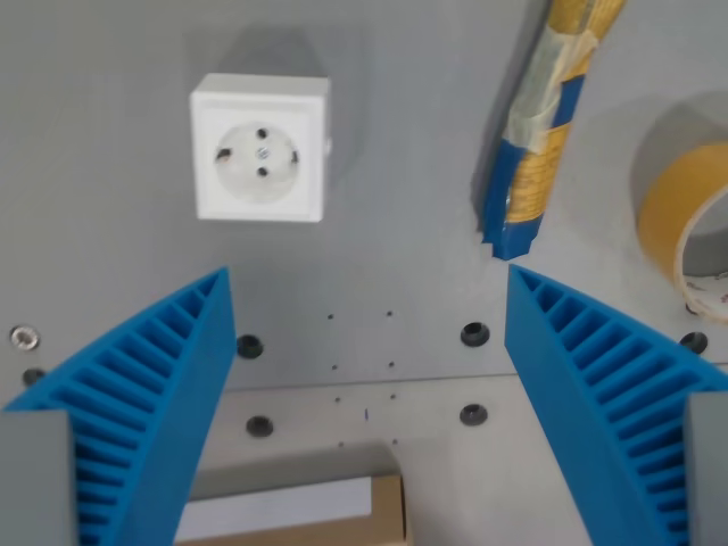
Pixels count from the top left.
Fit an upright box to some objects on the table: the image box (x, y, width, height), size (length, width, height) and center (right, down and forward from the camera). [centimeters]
white power socket: [190, 74, 140, 148]; [6.4, 6.4, 5.1]; [-4.9, -6.5, 35.1] cm

